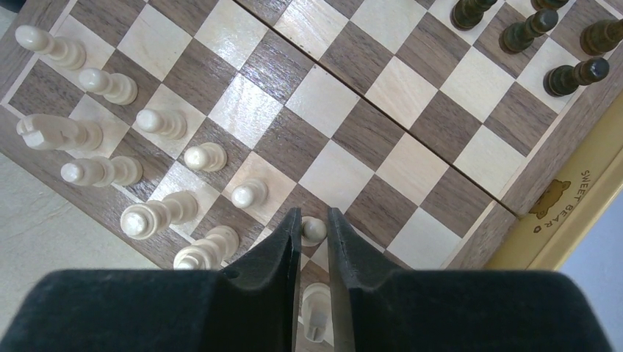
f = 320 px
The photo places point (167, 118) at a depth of 15.7 cm.
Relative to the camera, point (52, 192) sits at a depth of 20.0 cm.
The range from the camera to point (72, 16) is 16.9 cm.
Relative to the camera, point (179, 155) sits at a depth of 17.4 cm.
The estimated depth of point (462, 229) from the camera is 17.6 cm.
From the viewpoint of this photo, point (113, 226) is 17.7 cm away.
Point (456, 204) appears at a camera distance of 17.5 cm.
